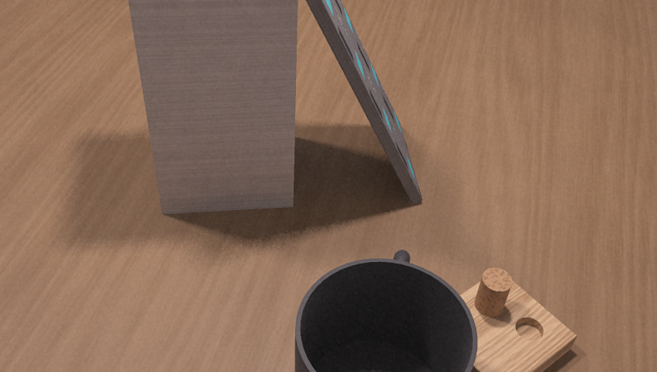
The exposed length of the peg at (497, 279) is 2.7 cm.
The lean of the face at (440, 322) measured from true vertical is 1°.
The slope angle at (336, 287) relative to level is 90°.
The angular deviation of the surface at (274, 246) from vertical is 90°.
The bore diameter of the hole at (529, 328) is 1.8 cm.
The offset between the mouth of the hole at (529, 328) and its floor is 0.6 cm.
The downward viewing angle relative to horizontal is 45°.
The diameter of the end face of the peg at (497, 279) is 1.9 cm.
